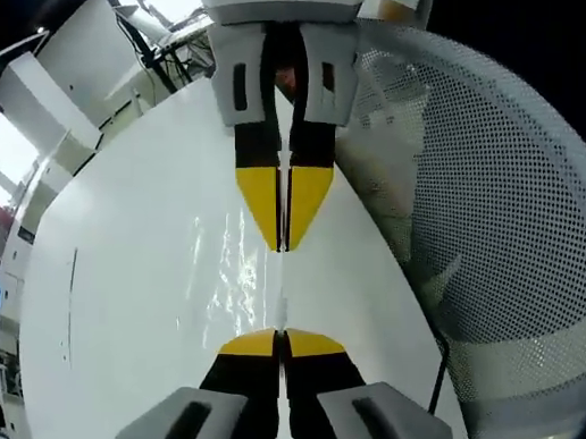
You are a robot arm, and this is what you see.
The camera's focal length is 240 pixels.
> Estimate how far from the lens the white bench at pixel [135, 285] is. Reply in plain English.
Maybe 0.296 m.
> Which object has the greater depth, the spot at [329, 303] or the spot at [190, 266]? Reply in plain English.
Looks like the spot at [190, 266].
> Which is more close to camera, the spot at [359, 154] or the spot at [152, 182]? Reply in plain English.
The spot at [359, 154] is in front.
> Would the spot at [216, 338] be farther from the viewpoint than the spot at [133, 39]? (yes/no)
no
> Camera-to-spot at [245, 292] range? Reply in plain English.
Its depth is about 0.246 m.
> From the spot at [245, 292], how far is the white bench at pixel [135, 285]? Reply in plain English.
They're about 0.193 m apart.
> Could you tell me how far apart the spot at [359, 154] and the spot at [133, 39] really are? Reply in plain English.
About 0.921 m, straight-line.
